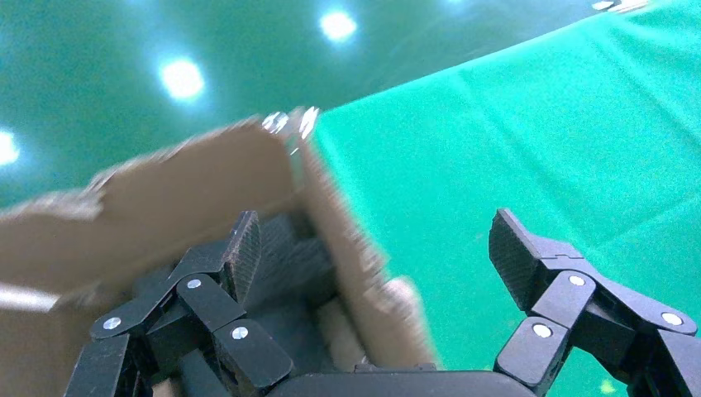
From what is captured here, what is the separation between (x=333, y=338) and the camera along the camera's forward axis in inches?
15.86

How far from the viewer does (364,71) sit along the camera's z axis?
0.518m

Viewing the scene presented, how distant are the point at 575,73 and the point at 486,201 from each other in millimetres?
268

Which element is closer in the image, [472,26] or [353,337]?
[353,337]

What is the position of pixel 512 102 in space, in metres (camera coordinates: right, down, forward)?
(0.233, -0.144, 0.516)

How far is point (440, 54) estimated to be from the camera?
0.540 m

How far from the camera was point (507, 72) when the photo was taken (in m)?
0.532

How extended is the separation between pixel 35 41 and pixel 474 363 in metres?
0.703

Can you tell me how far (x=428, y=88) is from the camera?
1.683ft

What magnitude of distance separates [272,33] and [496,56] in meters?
0.337

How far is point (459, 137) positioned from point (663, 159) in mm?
292

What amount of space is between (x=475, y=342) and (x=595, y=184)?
27.2 centimetres

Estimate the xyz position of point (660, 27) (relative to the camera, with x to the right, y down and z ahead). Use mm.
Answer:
(507, -287, 585)

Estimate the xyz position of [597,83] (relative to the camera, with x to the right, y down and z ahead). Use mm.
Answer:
(371, -181, 538)

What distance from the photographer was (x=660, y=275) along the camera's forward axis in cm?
44.1

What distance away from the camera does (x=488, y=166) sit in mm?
480

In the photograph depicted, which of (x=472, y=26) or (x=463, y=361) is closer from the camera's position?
(x=463, y=361)

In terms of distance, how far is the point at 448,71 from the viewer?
52.7cm

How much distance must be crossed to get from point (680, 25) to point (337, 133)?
0.608 m

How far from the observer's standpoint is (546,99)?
52.2 centimetres
